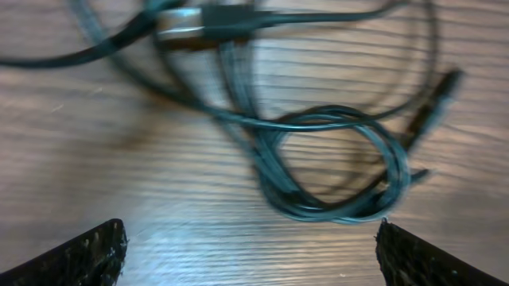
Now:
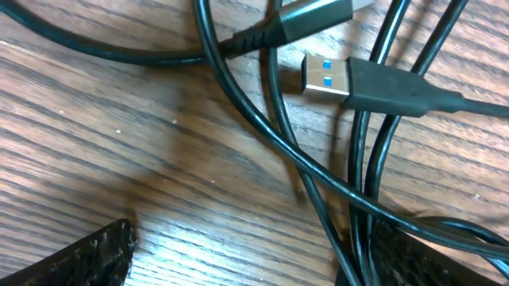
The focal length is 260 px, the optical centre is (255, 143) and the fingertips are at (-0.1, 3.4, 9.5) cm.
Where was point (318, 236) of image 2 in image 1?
[233, 149]
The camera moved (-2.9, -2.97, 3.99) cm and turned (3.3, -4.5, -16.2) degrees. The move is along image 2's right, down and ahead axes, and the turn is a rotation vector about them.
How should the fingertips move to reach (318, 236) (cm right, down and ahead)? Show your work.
Same point in image 1: (233, 149)
Lens distortion: small
Without the rotation = (233, 149) rotated by (-3.3, 4.5, 16.2) degrees = (250, 160)
Disparity in y = 160 − 236 = -76 px
Pixels from centre = 160 − 143 = 17 px
Depth = (focal length × move down − pixels from centre × move ahead) ÷ disparity = (260 × (-2.97) − 17 × 3.99) ÷ (-76) = (-772.2 − 67.83) ÷ (-76) = -840.03 ÷ (-76) = 11.1 cm
Right of the camera = (x − centre x) × depth ÷ focal length = (318 − 255) × 11.1 ÷ 260 = 2.7 cm
Down from the camera = (y − centre y) × depth ÷ focal length = (236 − 143) × 11.1 ÷ 260 = 4.0 cm
From the fingertips = (right, down, depth) − fingertips = (2.7, 4.0, 11.1) − (-0.1, 3.4, 9.5) = (2.8, 0.6, 1.6) cm
Between the fingers? maybe
